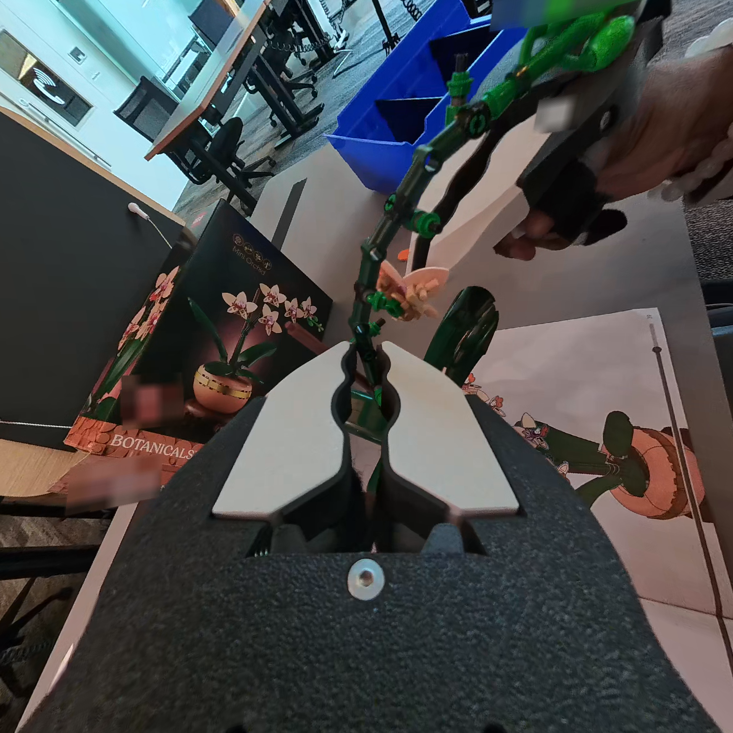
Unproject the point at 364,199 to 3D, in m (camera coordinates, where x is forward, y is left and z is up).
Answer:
(0.532, 0.004, 0.289)

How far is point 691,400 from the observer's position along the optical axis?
204mm

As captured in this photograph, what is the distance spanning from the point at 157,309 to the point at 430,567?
310mm

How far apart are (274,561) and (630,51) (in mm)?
197

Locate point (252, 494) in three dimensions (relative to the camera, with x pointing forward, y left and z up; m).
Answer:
(0.067, 0.025, -0.028)

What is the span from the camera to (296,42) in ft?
11.034

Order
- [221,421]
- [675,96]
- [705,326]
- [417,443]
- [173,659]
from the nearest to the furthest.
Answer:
[173,659] → [417,443] → [675,96] → [705,326] → [221,421]

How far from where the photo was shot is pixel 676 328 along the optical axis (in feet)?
0.737

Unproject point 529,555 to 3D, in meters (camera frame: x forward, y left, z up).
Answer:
(0.056, -0.030, -0.034)

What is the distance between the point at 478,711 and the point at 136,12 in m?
6.430

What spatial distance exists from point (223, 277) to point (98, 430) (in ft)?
0.561

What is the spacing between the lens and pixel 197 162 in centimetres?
258.4

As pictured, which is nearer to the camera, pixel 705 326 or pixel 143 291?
pixel 705 326

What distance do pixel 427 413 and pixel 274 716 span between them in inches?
2.58

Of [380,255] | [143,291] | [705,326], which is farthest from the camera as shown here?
[143,291]

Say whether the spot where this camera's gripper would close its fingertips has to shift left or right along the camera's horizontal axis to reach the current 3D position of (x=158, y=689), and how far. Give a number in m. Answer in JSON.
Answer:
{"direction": "left", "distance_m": 0.027}

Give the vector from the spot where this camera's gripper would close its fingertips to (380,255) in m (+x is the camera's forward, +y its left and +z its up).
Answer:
(-0.036, -0.005, 0.030)

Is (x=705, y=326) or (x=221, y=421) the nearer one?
(x=705, y=326)

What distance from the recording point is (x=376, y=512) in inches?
10.99

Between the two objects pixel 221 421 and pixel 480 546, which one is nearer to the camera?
pixel 480 546

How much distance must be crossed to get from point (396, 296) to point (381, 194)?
44.8 cm

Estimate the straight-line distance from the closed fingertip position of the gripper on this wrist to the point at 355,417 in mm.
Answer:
54

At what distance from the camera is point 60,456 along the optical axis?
0.976 ft

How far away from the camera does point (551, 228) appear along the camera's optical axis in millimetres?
149

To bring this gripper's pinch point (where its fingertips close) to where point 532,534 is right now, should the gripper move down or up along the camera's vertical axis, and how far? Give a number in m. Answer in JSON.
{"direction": "down", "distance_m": 0.041}

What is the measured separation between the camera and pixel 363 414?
17.9 cm

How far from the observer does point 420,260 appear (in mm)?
152
